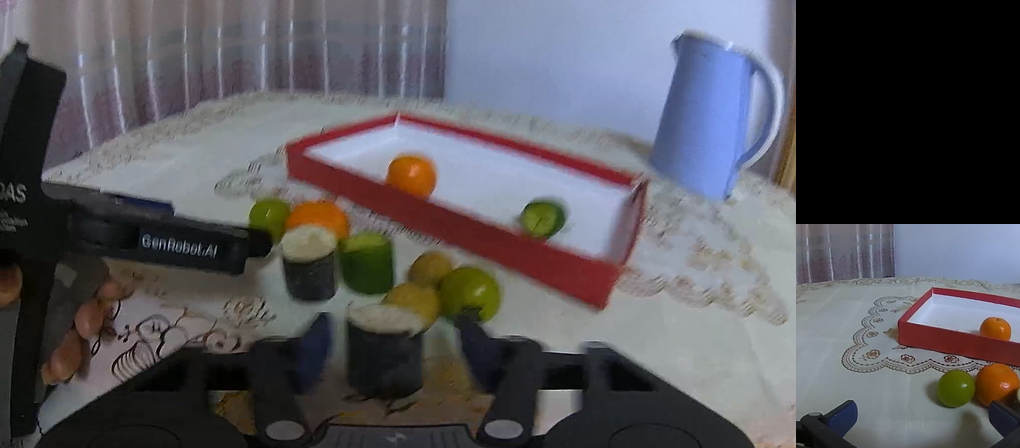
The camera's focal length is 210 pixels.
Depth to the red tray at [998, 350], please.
The depth is 22.4 cm.

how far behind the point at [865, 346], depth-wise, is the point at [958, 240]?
My estimate is 81.7 cm.

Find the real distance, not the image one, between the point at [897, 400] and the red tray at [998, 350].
Looks like 12.9 cm.

